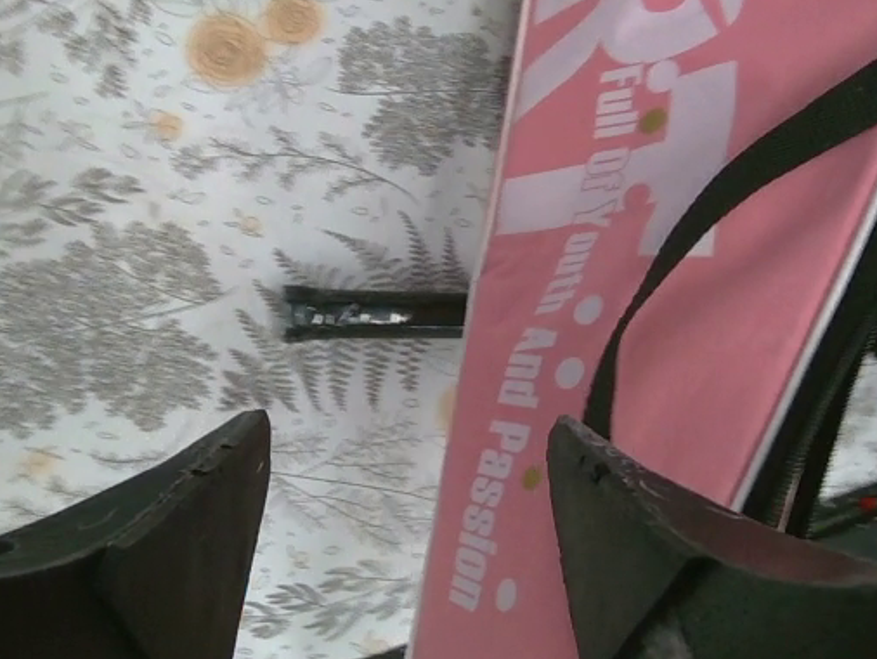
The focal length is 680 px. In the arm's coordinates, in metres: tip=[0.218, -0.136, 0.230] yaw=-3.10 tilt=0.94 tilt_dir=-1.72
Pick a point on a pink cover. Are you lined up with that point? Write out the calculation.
Pink cover: at (682, 32)
Going straight down, the gripper lands at: (304, 393)
Error right in the picture ≈ 0.131 m
Error up in the picture ≈ 0.148 m
Picture right, in the arm's axes = (cos(yaw), sin(yaw)) = (cos(-3.10), sin(-3.10)) = (-0.999, -0.042)
Picture up, in the arm's axes = (-sin(yaw), cos(yaw)) = (0.042, -0.999)
Move = error right × picture right + error up × picture up = 0.131 × (-0.999, -0.042) + 0.148 × (0.042, -0.999) = (-0.125, -0.153) m
Target = tip + move = (0.218, -0.136) + (-0.125, -0.153) = (0.093, -0.289) m
Distance to move = √((-0.125)² + (-0.153)²) = 0.198 m
Lined up (within 0.02 m)? 0.198 ≥ 0.02, so no
